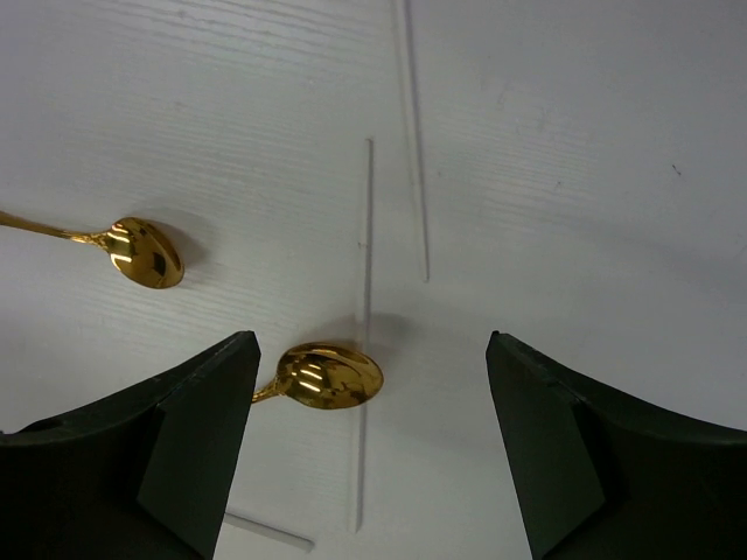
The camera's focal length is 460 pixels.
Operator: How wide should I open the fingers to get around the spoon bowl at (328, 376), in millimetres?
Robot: approx. 35 mm
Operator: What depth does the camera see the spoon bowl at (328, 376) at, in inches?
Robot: approx. 9.0 in
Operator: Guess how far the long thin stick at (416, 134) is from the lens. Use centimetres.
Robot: approx. 21.1 cm
